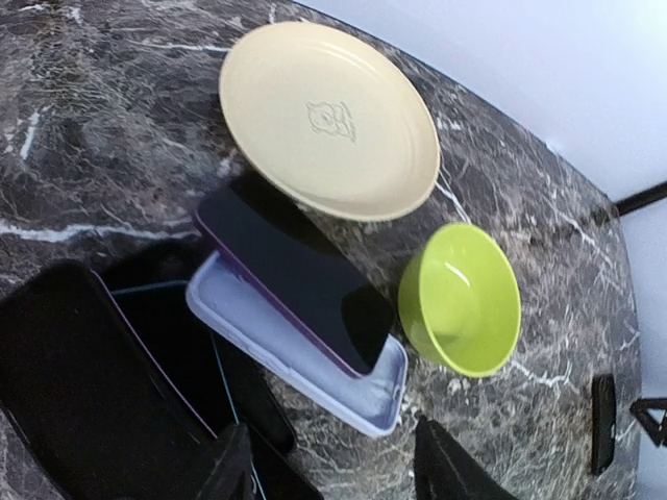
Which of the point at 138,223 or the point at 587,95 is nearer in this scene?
the point at 138,223

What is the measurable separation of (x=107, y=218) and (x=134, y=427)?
12.7 centimetres

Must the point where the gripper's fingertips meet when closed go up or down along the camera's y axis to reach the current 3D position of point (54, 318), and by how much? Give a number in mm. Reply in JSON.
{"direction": "up", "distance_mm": 23}

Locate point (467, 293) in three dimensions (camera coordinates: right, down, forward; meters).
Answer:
(0.123, 0.036, 0.292)

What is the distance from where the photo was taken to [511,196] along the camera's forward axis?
1.295 ft

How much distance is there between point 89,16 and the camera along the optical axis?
0.722 feet

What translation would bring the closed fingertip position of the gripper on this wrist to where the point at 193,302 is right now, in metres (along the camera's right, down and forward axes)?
(-0.069, -0.028, 0.080)

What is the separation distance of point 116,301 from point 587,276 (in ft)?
1.93

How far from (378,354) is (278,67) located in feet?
0.79

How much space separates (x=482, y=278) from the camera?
0.944ft

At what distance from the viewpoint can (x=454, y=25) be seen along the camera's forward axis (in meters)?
0.37

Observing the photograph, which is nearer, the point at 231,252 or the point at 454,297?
the point at 231,252

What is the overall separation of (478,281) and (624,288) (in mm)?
526

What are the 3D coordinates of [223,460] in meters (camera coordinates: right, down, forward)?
(-0.025, 0.051, 0.074)

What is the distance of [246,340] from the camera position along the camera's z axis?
0.18 meters

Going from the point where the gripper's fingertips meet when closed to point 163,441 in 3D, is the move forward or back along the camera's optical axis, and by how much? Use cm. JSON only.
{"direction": "forward", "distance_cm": 4.9}

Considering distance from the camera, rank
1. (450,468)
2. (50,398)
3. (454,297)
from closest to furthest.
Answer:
(450,468) < (50,398) < (454,297)

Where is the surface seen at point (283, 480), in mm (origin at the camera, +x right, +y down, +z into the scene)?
(-24, 134, 179)

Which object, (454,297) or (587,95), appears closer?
(454,297)

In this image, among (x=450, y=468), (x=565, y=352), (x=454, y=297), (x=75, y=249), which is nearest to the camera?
(x=450, y=468)

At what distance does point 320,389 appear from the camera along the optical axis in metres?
0.19

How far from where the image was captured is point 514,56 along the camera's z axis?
39.1 centimetres

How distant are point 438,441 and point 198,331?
14.0 centimetres

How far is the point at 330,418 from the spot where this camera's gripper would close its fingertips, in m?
0.14

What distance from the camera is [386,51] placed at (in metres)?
0.37

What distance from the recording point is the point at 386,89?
12.77 inches

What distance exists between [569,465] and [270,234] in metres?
0.46
